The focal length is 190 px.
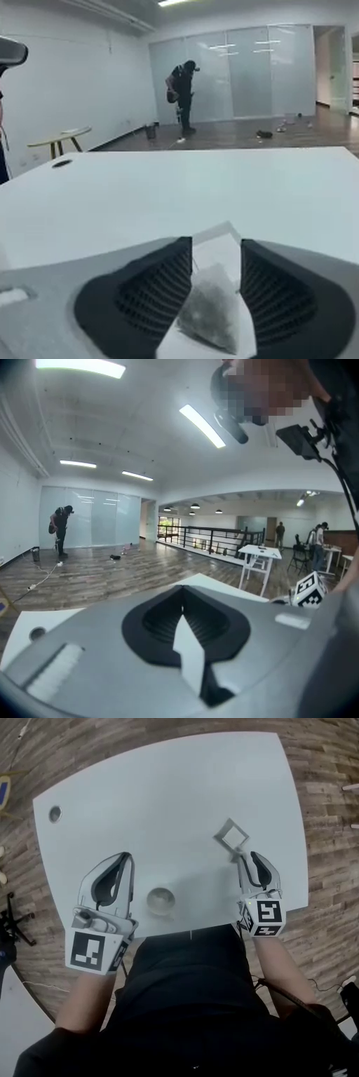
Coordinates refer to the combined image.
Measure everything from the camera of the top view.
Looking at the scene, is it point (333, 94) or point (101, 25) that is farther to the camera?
point (333, 94)

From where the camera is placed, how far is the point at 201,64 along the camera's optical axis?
3.99m

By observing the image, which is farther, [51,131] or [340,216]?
[51,131]

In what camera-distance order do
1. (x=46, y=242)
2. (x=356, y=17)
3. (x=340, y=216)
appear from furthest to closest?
(x=356, y=17) > (x=46, y=242) > (x=340, y=216)

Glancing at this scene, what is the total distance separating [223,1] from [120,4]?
2.24m

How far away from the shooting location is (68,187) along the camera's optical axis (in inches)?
15.23

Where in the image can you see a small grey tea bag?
(208,313)

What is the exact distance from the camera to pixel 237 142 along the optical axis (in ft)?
9.05

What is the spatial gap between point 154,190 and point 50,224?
16.8 centimetres

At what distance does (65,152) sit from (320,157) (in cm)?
335.4

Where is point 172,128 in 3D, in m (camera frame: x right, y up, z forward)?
(-0.181, 1.188, 4.423)

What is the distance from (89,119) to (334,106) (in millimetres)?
5460

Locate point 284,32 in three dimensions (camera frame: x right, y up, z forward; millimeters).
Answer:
(2146, 3135, 3012)

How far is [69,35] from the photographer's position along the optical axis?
8.135 ft

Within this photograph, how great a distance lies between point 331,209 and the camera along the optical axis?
0.639 feet

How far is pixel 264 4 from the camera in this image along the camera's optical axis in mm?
2876

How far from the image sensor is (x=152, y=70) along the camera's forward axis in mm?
4459

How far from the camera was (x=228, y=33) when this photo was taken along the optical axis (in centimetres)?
346.4
